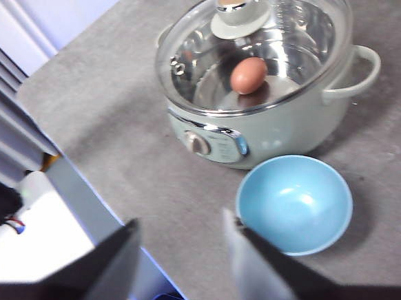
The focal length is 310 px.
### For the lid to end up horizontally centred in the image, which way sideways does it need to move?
Left.

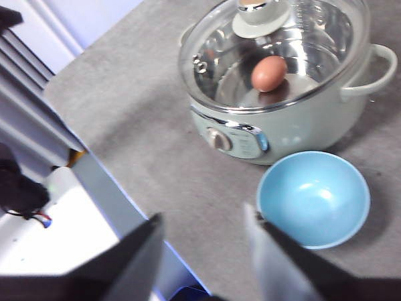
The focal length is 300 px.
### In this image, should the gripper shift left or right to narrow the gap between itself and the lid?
Right.

